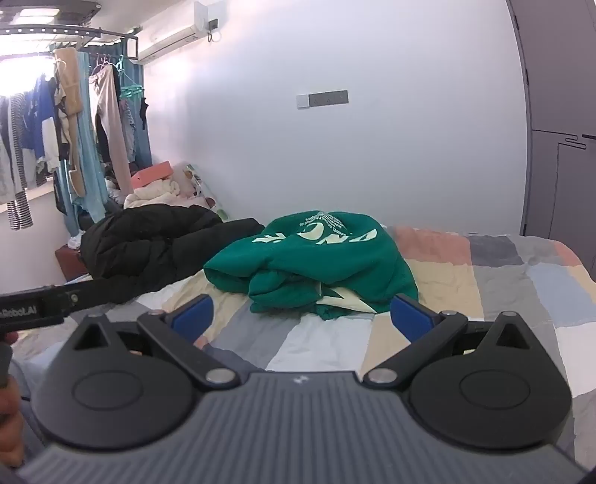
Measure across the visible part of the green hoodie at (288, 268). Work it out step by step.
Physical span ≈ 48.7 cm
Opposite edges: (208, 279), (400, 254)
Span in the image = √((400 − 208)² + (279 − 254)²) = 194 px
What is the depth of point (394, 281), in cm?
56.6
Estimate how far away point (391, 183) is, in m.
1.769
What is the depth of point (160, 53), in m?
1.825
